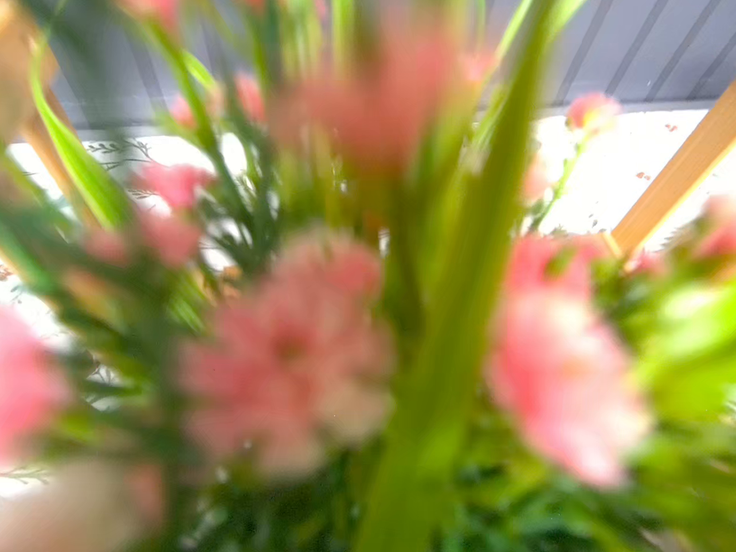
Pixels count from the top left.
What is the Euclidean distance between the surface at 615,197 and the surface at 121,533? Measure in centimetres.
36.2 cm.

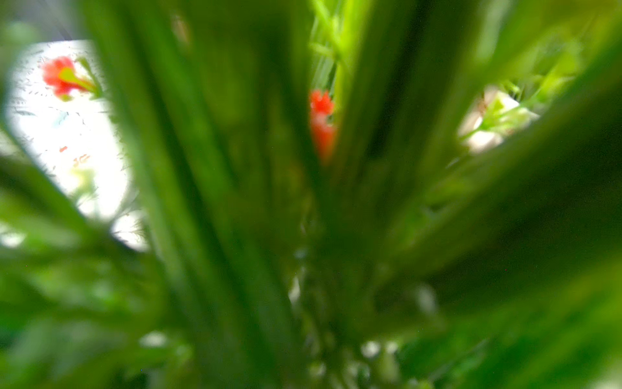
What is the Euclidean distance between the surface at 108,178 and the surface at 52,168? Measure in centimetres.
6.0 cm.

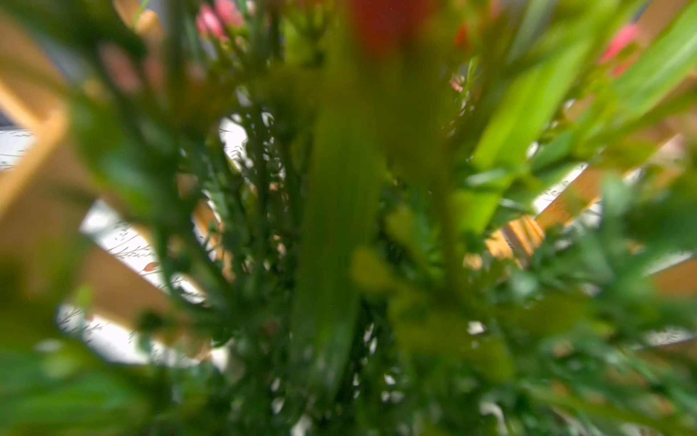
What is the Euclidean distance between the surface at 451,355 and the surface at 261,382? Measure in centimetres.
6.4 cm.

